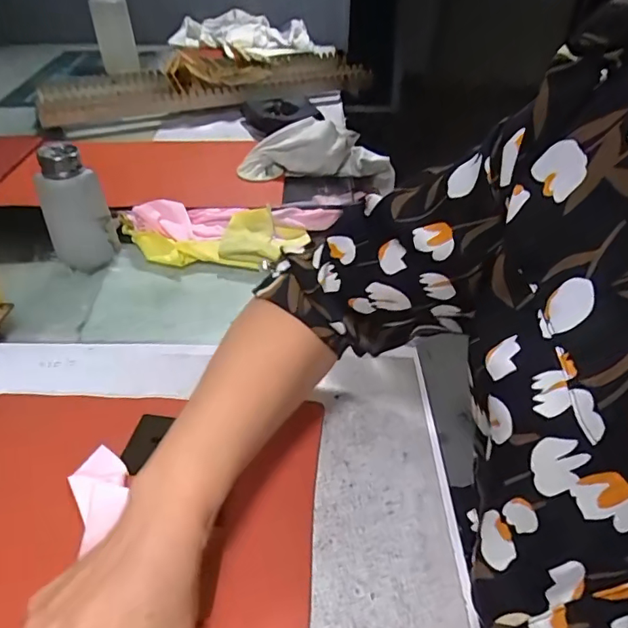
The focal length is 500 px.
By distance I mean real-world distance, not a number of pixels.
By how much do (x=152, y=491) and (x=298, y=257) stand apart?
17.0 cm

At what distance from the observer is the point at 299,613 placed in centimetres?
28.0

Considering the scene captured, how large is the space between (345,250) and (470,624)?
0.228 metres

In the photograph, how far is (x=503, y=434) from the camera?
213 mm

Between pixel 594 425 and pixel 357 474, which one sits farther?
pixel 357 474

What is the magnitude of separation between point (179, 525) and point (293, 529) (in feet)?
0.308

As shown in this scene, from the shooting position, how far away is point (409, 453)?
371mm

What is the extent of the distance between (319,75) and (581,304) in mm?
817

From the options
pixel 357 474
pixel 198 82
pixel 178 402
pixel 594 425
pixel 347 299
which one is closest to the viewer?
pixel 594 425

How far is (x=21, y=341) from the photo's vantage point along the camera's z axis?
0.473 m

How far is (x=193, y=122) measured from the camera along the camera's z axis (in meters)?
0.839

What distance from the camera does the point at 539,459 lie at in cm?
19.4

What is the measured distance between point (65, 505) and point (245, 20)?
111.2cm

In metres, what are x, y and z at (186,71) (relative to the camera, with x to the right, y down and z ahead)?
(-0.209, -0.397, 0.827)

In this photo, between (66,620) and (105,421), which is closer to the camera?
(66,620)

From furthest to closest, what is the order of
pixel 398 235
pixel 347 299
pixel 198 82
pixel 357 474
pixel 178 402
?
pixel 198 82 > pixel 178 402 > pixel 357 474 > pixel 347 299 > pixel 398 235

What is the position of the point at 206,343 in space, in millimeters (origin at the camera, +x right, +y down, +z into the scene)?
(-101, 28, 470)

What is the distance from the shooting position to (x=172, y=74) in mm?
818

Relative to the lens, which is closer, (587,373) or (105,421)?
(587,373)

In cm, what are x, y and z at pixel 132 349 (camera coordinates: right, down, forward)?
(-16.6, 3.3, 46.3)

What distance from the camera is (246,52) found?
110.2 cm

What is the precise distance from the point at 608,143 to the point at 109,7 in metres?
1.255

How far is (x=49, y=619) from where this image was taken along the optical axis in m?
0.224
